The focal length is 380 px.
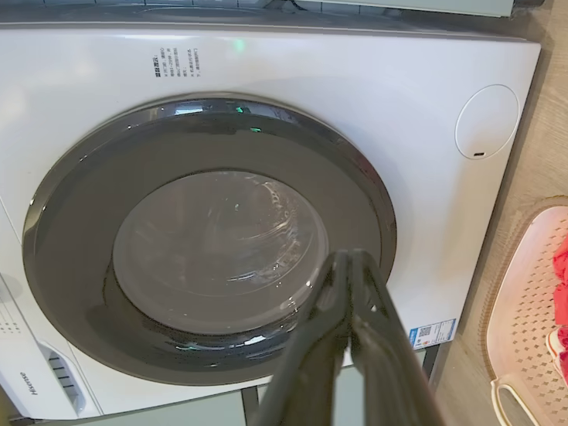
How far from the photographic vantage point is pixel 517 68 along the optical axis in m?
0.490

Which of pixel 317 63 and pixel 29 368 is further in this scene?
pixel 29 368

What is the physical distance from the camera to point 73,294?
53.1 cm

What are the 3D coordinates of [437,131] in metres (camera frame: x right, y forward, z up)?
(0.218, 0.518, 0.117)

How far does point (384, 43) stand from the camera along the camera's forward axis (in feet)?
1.475

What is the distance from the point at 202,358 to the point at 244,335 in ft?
0.238

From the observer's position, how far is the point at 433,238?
624mm

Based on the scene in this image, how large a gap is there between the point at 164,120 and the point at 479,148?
439 millimetres

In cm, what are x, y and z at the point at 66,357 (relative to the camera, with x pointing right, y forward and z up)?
(-32.0, 62.2, -21.4)

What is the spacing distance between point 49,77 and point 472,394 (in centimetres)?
91.1

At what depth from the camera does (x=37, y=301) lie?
527 millimetres

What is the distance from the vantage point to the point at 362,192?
508 mm

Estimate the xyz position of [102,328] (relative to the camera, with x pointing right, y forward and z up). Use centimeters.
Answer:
(-24.5, 56.8, -15.8)

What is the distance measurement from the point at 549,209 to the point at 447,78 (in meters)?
0.218

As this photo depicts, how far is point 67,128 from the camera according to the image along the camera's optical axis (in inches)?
17.85

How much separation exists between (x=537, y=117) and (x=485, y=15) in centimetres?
18.6

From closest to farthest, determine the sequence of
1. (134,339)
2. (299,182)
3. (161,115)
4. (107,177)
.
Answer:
(161,115) → (107,177) → (299,182) → (134,339)

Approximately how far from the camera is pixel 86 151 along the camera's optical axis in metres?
0.433

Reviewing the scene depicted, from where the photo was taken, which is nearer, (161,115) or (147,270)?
(161,115)

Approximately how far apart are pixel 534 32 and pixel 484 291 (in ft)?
1.548

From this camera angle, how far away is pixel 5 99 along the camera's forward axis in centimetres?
43.4

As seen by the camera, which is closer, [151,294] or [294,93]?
[294,93]

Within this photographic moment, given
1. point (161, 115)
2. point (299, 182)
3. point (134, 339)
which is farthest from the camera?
point (134, 339)
